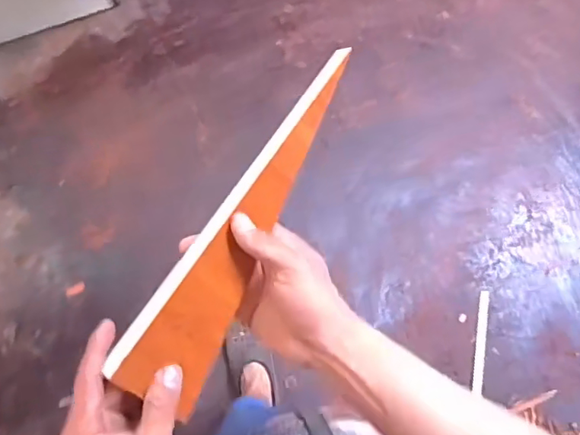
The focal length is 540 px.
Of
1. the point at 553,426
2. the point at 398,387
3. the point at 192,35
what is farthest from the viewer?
the point at 192,35

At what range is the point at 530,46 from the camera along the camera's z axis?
65.21 inches

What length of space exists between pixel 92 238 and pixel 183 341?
124.9 centimetres

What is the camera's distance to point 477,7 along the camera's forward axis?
5.440 ft

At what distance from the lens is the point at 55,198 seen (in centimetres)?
152.7

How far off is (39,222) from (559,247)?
1413 millimetres

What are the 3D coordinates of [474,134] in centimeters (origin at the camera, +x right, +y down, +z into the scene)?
(53.9, -24.3, 157.5)

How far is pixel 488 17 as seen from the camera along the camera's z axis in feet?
5.455

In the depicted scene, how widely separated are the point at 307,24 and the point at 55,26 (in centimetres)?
74.8

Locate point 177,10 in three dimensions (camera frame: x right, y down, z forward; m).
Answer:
(-0.327, -0.603, 1.563)

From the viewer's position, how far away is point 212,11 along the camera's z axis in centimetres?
157.7

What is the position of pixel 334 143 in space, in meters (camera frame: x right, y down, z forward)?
(0.122, -0.202, 1.470)

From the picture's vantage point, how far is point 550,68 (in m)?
1.644

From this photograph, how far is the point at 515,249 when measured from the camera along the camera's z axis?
4.723ft

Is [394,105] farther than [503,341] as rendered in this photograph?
Yes

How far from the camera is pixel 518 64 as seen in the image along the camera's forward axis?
5.385 feet

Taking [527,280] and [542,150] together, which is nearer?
[527,280]

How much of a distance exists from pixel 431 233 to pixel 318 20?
0.711 m

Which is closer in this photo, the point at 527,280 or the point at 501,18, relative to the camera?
the point at 527,280

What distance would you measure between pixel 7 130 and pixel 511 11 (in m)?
1.554

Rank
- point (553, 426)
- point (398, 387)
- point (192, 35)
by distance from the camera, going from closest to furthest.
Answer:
1. point (398, 387)
2. point (553, 426)
3. point (192, 35)

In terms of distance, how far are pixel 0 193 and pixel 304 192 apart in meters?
0.842

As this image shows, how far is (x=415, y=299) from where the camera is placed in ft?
4.611
